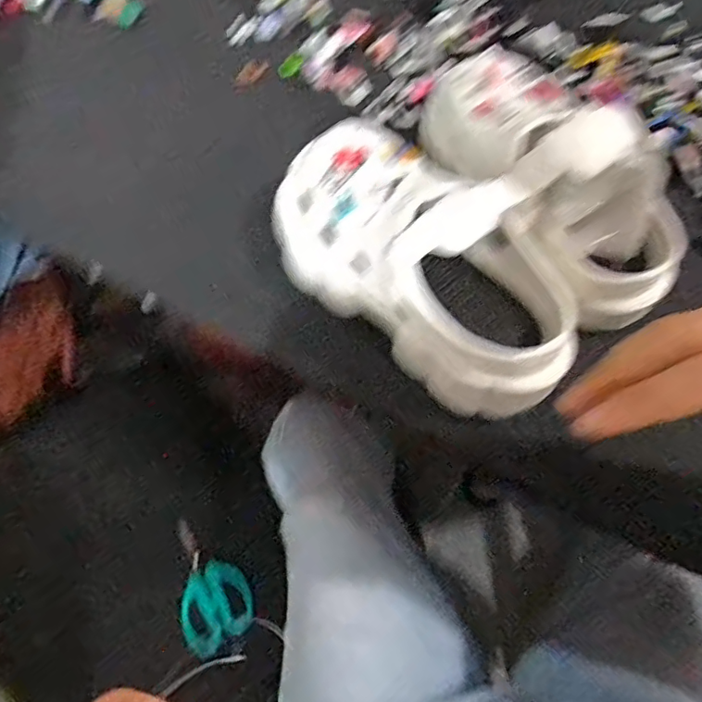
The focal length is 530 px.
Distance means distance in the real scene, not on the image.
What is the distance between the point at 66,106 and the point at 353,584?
2.368 feet

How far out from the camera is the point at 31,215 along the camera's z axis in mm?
814

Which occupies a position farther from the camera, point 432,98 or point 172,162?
point 172,162

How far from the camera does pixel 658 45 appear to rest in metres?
0.548

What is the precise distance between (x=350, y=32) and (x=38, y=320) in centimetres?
63.1

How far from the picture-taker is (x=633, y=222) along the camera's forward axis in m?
0.354

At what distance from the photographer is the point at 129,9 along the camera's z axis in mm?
616

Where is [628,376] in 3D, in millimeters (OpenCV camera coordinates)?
(109, 10, 206)

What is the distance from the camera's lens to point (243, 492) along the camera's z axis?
2.957 ft

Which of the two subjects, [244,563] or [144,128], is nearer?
[144,128]

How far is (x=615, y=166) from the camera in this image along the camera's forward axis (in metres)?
0.340

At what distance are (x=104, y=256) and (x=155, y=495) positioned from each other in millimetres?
391

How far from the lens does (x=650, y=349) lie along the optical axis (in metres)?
0.204

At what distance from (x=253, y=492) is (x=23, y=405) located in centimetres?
37.3

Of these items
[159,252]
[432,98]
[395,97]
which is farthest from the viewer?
[159,252]

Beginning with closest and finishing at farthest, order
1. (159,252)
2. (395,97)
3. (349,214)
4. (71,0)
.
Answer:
(349,214), (395,97), (71,0), (159,252)

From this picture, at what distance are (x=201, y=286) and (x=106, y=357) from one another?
19.0 centimetres

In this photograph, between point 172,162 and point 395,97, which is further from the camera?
point 172,162

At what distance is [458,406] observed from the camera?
1.235 feet

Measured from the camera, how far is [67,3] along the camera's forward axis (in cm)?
66.0

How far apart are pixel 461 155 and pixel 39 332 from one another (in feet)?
2.340

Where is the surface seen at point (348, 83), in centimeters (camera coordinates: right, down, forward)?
(-0.2, -27.9, 55.1)

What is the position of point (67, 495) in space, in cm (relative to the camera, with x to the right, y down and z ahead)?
(-43.4, 22.1, 83.7)
